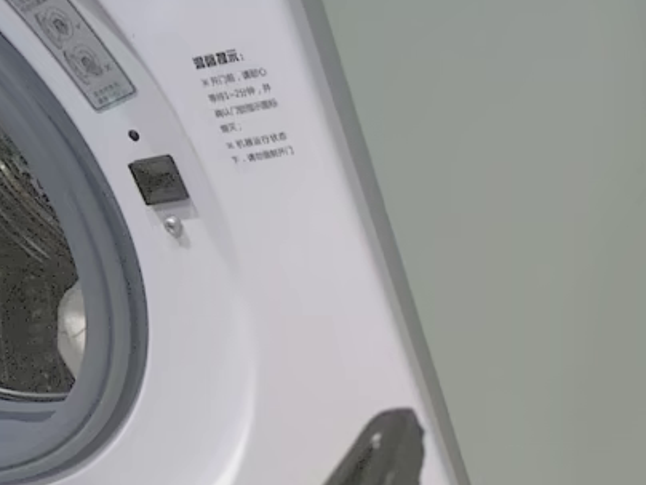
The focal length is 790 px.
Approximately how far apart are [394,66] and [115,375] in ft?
0.822

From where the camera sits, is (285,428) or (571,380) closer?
(571,380)

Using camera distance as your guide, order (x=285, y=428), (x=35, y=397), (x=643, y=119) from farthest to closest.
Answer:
(x=35, y=397)
(x=285, y=428)
(x=643, y=119)

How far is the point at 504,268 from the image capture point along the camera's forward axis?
35.1 centimetres

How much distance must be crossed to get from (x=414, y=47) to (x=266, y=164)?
86mm

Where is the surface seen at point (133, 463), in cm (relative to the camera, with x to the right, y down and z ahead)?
(-10.9, 13.3, 51.4)

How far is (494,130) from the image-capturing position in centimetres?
32.6

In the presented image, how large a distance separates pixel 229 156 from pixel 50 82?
0.092 meters

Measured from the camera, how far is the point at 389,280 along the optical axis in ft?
1.250

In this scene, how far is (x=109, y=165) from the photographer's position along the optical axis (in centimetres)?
42.0

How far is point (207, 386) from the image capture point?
46.4cm

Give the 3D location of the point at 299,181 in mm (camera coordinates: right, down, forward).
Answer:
(-9, -26, 367)

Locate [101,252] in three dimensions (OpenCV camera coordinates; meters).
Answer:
(-0.104, 0.007, 0.442)

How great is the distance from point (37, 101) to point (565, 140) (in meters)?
0.240

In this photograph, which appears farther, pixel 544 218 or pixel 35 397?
pixel 35 397

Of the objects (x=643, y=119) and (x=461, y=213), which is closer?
(x=643, y=119)

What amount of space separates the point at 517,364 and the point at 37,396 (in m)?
0.347

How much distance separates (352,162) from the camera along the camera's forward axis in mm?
355

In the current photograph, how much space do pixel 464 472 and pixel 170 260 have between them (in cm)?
18.7

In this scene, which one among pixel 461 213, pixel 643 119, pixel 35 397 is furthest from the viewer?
pixel 35 397

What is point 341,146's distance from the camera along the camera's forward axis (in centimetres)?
35.3

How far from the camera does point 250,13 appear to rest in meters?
0.342

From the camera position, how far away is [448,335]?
14.79 inches
